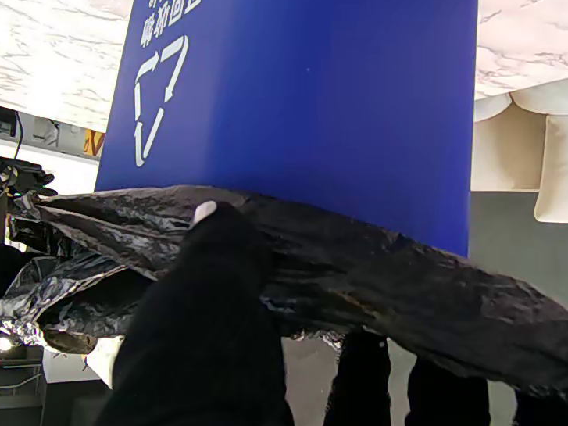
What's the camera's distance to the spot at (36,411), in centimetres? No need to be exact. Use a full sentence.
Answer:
The distance from the camera to the spot at (36,411) comes out to 545 centimeters.
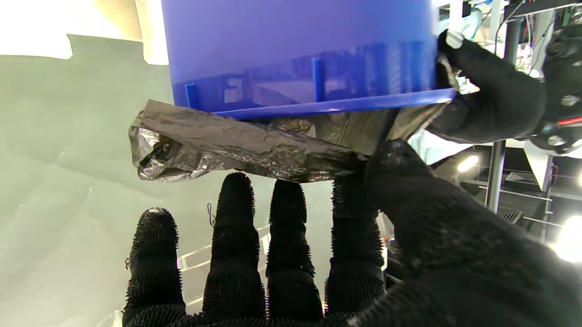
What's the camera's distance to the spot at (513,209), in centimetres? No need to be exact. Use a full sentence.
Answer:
The distance from the camera to the spot at (513,209) comes out to 406 centimeters.
